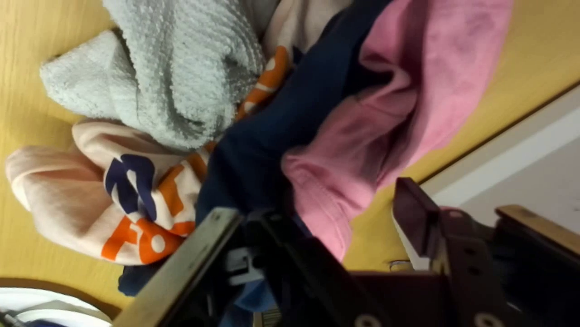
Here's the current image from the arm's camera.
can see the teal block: 0.
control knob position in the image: Not found.
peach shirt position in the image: [63, 195]
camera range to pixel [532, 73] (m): 0.281
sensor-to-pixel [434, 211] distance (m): 0.131
